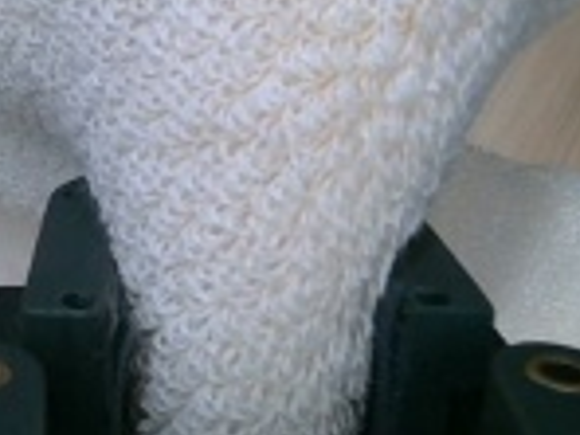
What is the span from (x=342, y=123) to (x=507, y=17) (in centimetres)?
2.5

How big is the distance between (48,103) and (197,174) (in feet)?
0.089

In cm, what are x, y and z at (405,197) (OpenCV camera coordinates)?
(1.2, -0.2, 9.4)

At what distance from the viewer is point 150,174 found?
90 millimetres

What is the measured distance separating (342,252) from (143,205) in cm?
2.1

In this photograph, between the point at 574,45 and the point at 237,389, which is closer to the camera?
the point at 237,389

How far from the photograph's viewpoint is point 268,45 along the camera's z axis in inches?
3.53

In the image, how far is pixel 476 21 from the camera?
0.320ft

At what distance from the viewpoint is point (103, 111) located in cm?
9.3

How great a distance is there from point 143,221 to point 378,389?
0.098ft

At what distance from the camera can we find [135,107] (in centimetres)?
9.1

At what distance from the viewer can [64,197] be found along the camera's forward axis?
108 mm

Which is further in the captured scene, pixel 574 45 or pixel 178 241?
pixel 574 45

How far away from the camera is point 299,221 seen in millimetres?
89

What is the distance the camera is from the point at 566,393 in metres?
0.077

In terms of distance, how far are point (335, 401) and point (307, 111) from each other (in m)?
0.030

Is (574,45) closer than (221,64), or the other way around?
(221,64)

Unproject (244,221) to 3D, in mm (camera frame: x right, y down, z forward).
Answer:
(-5, 0, 89)

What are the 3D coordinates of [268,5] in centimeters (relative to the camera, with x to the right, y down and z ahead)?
(-0.3, -2.2, 9.0)

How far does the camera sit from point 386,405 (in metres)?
0.089

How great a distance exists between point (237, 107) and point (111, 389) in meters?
0.032
